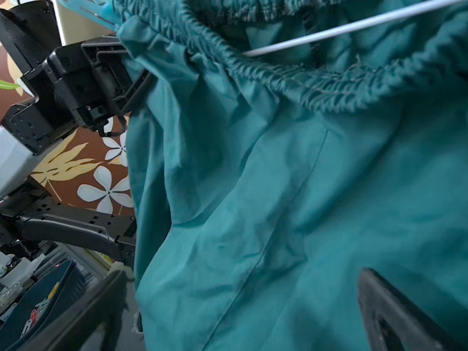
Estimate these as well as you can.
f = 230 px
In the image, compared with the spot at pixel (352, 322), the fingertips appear higher.
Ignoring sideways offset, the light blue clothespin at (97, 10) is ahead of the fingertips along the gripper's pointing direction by 6.1 inches.
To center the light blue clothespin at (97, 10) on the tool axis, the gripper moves 4.7 inches left and 3.8 inches up.
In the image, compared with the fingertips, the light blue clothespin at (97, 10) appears higher.
